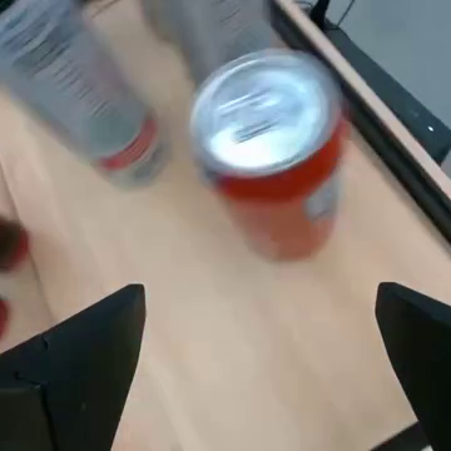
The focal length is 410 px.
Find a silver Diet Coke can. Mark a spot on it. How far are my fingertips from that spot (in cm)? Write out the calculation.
Where the fingertips would meet: pixel (266, 296), depth ≈ 10.9 cm
Silver Diet Coke can: pixel (28, 44), depth ≈ 17.1 cm
Forward = object depth - fingertip depth = 17.1 - 10.9 = 6.2 cm
Right of the fingertips ≈ -9.4 cm
Down from the fingertips ≈ -9.6 cm
Straight-line distance = √(forward² + right² + down²) = √(6.2² + (-9.4)² + (-9.6)²) = 14.8 cm
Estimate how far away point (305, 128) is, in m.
0.150
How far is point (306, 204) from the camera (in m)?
0.177
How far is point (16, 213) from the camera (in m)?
0.501
